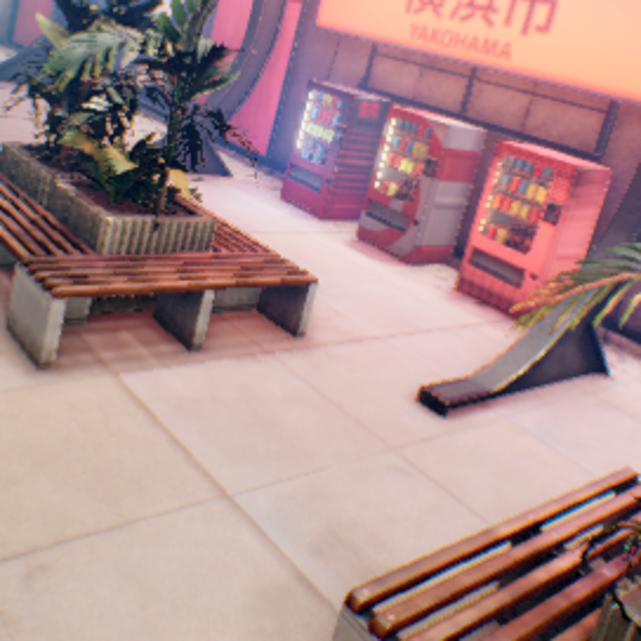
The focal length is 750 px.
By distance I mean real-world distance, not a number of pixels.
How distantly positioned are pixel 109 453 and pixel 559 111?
302 inches

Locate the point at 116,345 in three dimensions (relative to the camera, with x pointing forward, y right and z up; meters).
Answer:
(6.24, -1.67, -0.15)

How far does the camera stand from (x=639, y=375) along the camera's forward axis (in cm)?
891

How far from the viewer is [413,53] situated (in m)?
11.2

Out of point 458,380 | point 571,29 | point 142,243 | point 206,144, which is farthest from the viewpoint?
point 206,144

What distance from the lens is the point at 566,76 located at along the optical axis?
31.1 ft

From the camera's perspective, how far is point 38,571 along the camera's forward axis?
3.93 metres

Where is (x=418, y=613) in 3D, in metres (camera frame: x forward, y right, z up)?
(3.50, 0.40, -1.16)

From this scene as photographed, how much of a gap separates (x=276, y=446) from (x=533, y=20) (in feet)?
23.5

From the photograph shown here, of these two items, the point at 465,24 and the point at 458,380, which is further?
the point at 465,24

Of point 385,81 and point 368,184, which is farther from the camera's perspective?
point 385,81

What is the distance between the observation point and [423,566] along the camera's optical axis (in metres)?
3.75

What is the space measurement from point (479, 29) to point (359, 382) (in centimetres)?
614

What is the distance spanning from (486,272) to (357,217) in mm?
3126

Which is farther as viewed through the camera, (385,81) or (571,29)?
(385,81)

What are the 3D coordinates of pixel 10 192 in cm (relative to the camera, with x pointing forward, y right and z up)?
(713, -304, 128)

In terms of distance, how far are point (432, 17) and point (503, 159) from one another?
2843mm

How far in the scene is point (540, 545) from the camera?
4166mm

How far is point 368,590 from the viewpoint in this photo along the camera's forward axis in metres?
3.50

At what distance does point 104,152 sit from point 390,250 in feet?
17.3

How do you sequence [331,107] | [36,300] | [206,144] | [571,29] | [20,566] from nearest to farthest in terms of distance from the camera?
[20,566], [36,300], [571,29], [331,107], [206,144]

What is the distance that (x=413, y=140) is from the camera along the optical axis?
10810 millimetres

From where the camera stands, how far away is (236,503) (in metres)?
4.84
